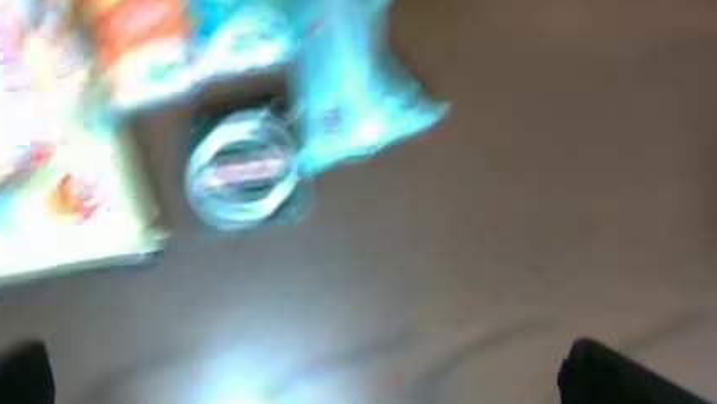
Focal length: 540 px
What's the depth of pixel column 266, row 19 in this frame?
Somewhere near 11.3 inches.
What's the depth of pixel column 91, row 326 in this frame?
Somewhere near 12.3 inches.
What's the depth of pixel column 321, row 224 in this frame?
Somewhere near 13.2 inches.
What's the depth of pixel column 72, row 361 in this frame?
Somewhere near 12.3 inches.
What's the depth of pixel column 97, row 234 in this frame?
Somewhere near 11.0 inches.
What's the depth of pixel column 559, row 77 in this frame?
Somewhere near 14.0 inches.
